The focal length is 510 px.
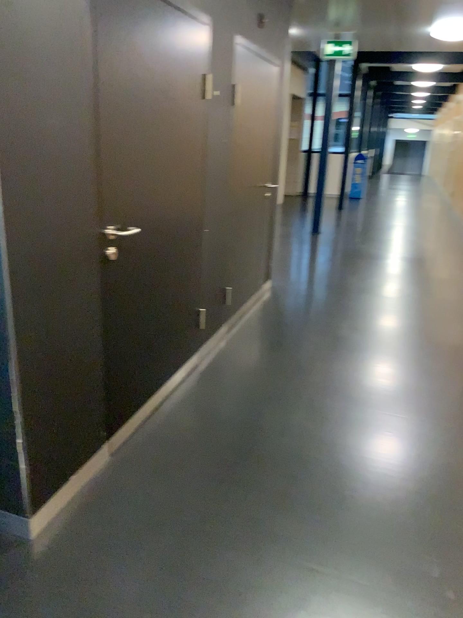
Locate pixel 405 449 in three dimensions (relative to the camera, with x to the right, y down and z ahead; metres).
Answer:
(0.84, 0.71, 2.47)

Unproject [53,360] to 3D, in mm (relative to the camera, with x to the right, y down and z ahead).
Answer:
(-624, 202, 1801)

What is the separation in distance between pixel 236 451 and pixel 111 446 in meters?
0.58

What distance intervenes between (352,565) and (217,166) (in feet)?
7.32

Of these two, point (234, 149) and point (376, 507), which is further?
point (234, 149)

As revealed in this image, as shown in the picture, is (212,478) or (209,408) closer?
(212,478)

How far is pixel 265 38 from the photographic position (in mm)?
3779

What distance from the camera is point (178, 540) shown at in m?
1.85

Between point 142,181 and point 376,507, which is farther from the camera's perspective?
point 142,181

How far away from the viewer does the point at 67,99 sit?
1.68m

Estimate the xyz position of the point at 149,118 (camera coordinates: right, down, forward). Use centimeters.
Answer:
(-35, -80, 224)

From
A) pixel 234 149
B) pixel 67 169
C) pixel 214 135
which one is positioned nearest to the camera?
pixel 67 169

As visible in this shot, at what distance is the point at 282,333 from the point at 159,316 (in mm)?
1446

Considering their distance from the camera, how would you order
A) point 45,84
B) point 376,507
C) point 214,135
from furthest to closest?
point 214,135 → point 376,507 → point 45,84

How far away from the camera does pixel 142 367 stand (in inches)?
99.3

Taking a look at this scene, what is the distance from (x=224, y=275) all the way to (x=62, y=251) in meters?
1.93

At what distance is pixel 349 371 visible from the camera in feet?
10.8

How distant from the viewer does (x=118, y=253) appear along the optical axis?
2145mm

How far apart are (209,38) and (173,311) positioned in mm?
1492

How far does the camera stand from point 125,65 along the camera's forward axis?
1.98 metres

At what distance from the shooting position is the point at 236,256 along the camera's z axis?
3.81 m

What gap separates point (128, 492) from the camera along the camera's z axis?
82.1 inches

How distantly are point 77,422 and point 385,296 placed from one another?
138 inches
